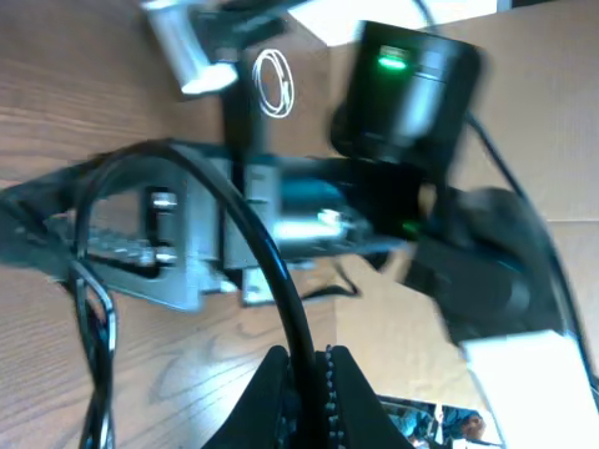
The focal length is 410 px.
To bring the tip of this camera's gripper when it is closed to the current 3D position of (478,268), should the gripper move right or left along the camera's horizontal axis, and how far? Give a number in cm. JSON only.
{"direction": "right", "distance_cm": 8.0}

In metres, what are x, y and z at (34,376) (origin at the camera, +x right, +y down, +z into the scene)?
(-0.225, 0.129, 0.346)

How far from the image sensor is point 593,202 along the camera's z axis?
72.8 centimetres

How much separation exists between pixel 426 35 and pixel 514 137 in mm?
710

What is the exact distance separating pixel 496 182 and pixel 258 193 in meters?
0.761

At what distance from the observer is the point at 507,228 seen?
7.44 inches

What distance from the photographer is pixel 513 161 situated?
78.2 centimetres

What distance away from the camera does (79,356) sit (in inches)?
15.08

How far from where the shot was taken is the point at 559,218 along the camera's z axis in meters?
0.756

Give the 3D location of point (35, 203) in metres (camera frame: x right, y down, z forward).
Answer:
(-0.091, -0.007, 0.141)

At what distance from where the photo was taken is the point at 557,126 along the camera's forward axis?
0.743 meters

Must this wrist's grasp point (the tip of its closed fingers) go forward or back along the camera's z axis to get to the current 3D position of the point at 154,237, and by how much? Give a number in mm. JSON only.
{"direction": "forward", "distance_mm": 55}

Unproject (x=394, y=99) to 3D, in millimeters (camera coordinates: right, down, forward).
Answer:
(45, -58, 188)

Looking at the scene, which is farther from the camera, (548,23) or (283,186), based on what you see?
(548,23)

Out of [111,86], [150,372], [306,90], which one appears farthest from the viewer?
[306,90]

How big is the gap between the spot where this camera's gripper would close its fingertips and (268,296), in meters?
0.075

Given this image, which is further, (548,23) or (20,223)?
(548,23)

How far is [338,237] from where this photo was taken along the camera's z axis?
20.7 centimetres

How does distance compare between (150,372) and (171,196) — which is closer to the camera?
(171,196)

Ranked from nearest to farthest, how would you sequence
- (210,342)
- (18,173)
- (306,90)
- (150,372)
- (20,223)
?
(20,223)
(18,173)
(150,372)
(210,342)
(306,90)

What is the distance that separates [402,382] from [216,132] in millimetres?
708

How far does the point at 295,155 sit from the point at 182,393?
0.461 metres

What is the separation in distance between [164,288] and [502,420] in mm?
190

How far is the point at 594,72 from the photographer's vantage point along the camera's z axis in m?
0.709

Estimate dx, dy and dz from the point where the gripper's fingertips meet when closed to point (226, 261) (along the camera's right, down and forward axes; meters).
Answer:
(-0.029, -0.020, 0.061)

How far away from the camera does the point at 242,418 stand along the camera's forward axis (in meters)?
0.062

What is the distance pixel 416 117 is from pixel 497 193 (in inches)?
2.29
